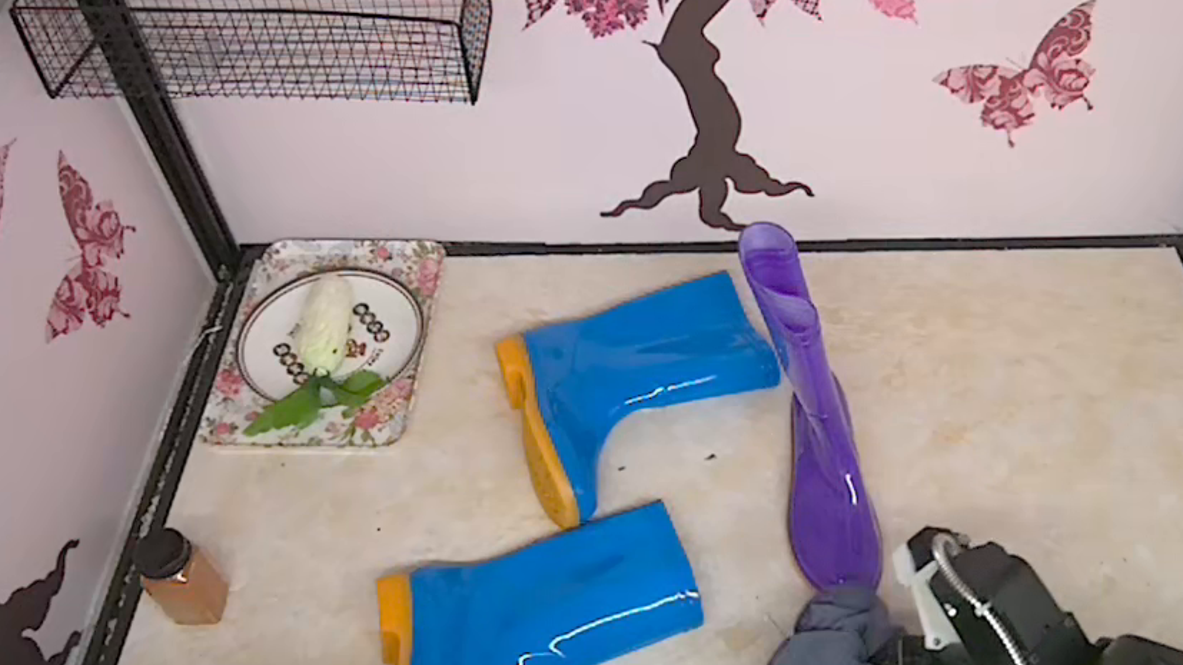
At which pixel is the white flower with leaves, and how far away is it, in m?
(325, 311), 1.108 m
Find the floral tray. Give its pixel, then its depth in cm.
(241, 404), 108.6 cm
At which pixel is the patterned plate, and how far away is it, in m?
(385, 328), 1.143 m
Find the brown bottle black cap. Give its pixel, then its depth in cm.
(186, 584), 87.6 cm
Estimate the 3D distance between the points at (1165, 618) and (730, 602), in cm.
39.2
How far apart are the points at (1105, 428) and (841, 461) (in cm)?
31.8
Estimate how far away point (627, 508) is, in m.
1.008
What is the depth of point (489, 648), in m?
0.872
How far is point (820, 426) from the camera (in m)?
0.921
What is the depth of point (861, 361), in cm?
113.5
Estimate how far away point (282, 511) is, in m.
1.018
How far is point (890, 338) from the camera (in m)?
1.152
